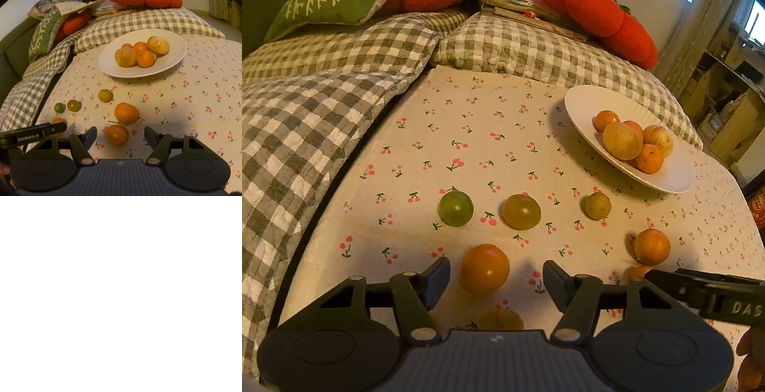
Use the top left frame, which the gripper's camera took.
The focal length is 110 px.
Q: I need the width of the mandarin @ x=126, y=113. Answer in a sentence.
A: A gripper closing on the mandarin @ x=126, y=113 needs an opening of about 40 mm.
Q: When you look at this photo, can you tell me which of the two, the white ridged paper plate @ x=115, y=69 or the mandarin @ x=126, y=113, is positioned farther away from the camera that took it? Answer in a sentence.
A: In this photo, of the white ridged paper plate @ x=115, y=69 and the mandarin @ x=126, y=113, the more distant one is the white ridged paper plate.
